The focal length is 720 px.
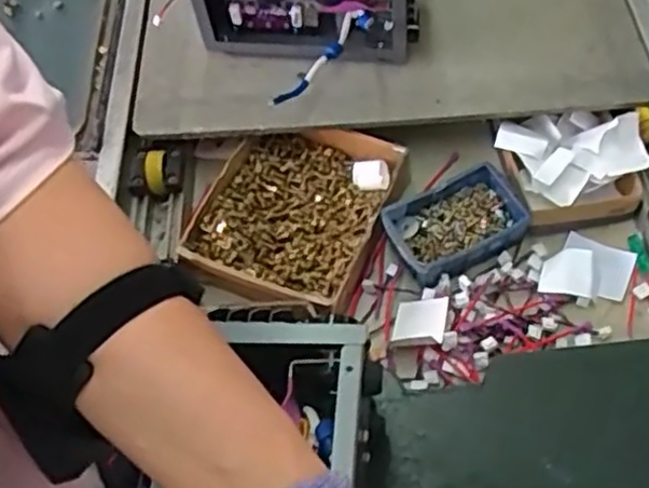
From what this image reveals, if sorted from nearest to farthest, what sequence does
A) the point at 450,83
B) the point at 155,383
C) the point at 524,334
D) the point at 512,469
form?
the point at 155,383 → the point at 512,469 → the point at 524,334 → the point at 450,83

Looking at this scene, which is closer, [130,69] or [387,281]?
[387,281]

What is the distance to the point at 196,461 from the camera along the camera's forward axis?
0.345 m

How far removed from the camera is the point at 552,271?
0.753 metres

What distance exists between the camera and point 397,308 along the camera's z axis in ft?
2.502

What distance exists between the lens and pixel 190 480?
0.347 meters

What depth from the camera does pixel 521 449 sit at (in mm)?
592

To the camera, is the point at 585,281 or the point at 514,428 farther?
the point at 585,281

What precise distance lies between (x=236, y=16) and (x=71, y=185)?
0.514 m

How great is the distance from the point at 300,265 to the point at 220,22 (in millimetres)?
299

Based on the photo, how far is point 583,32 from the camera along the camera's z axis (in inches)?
34.10

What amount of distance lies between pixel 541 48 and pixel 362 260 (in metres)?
0.366

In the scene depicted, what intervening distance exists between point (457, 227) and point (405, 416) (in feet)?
0.816

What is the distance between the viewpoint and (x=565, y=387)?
0.618 m

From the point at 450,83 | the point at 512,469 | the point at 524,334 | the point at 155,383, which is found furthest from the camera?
the point at 450,83

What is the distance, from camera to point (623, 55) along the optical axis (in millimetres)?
832

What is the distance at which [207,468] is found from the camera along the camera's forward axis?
0.345 meters

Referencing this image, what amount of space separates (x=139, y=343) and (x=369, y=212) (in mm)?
478

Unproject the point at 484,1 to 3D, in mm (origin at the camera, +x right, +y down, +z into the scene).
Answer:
(219, -329, 941)

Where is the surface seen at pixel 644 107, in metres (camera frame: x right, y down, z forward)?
(0.377, -0.161, 0.789)

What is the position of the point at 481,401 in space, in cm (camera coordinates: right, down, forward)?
(13.8, 13.7, 61.4)

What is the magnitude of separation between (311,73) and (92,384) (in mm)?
563

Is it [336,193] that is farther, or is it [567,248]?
[336,193]
